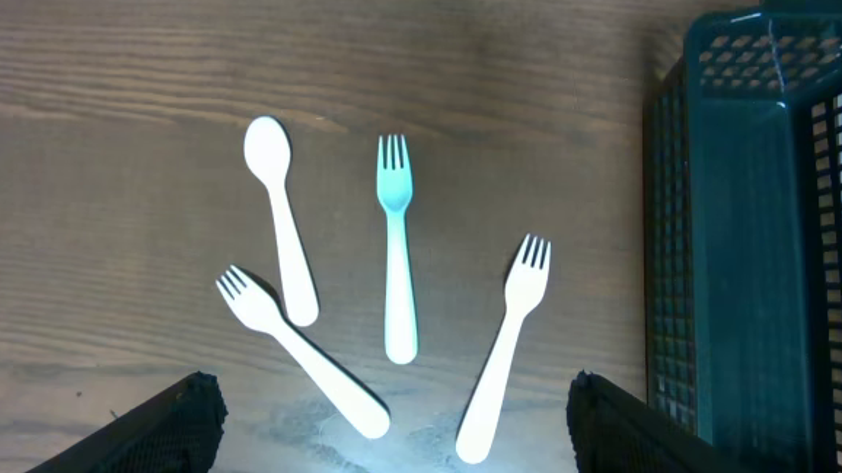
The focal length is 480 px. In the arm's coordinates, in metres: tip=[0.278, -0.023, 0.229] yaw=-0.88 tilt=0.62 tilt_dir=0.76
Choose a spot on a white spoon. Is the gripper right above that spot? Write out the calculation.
White spoon: at (278, 232)
Going straight down, the gripper lands at: (405, 336)
Gap right in the image ≈ -0.092 m
Gap up in the image ≈ 0.074 m
Image right, in the arm's axes = (cos(yaw), sin(yaw)) = (cos(-0.88), sin(-0.88)) = (0.637, -0.771)
Image up, in the arm's axes = (-sin(yaw), cos(yaw)) = (0.771, 0.637)
Move = gap right × image right + gap up × image up = -0.092 × (0.637, -0.771) + 0.074 × (0.771, 0.637) = (-0.002, 0.118) m
Target = tip + move = (0.278, -0.023) + (-0.002, 0.118) = (0.276, 0.095) m
Distance to move = √((-0.002)² + 0.118²) = 0.118 m
Lined up (within 0.02 m)? 0.118 ≥ 0.02, so no
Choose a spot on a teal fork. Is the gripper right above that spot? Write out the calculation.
Teal fork: at (396, 246)
Going straight down, the gripper lands at: (405, 336)
Gap right in the image ≈ -0.006 m
Gap up in the image ≈ 0.063 m
Image right, in the arm's axes = (cos(yaw), sin(yaw)) = (cos(-0.88), sin(-0.88)) = (0.637, -0.771)
Image up, in the arm's axes = (-sin(yaw), cos(yaw)) = (0.771, 0.637)
Move = gap right × image right + gap up × image up = -0.006 × (0.637, -0.771) + 0.063 × (0.771, 0.637) = (0.045, 0.045) m
Target = tip + move = (0.278, -0.023) + (0.045, 0.045) = (0.323, 0.022) m
Distance to move = √(0.045² + 0.045²) = 0.064 m
Lined up (within 0.02 m)? 0.064 ≥ 0.02, so no
